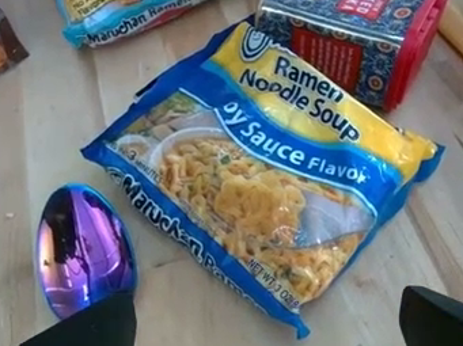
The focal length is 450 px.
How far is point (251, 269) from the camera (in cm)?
18.0
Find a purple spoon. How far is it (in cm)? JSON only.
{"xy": [88, 247], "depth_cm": 18.6}
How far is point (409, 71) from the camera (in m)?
0.208
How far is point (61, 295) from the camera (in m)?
0.186
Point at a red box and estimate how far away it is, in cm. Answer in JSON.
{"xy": [350, 35], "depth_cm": 20.7}
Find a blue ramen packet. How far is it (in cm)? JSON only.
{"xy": [261, 186], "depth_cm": 18.5}
